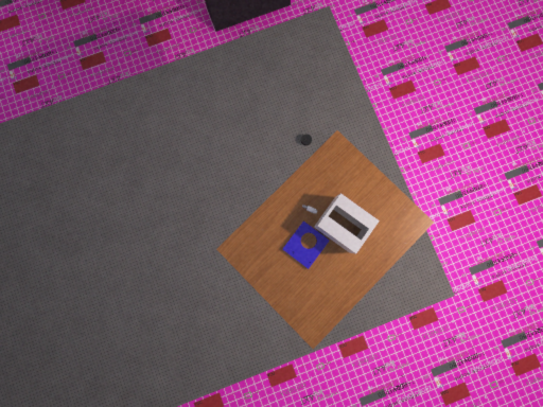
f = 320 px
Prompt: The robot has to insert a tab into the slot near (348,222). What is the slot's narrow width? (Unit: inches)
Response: 1.4

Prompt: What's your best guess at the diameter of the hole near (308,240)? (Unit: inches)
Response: 1.7

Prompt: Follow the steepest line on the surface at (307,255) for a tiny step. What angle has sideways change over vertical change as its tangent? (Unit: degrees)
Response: 90

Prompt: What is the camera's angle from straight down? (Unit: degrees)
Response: 6

